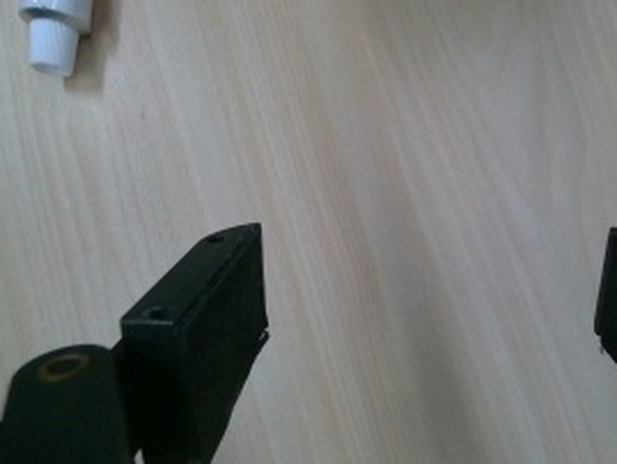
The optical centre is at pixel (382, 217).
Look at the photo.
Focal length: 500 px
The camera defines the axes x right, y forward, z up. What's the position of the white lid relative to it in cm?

(-11.8, 17.7, 6.4)

